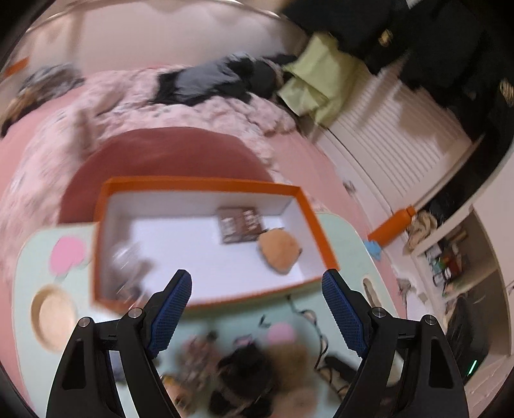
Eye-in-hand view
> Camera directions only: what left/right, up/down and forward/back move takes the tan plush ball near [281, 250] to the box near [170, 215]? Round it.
left: 5 inches / up: 2 inches / back: 0 inches
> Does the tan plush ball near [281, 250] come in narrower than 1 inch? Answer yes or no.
no
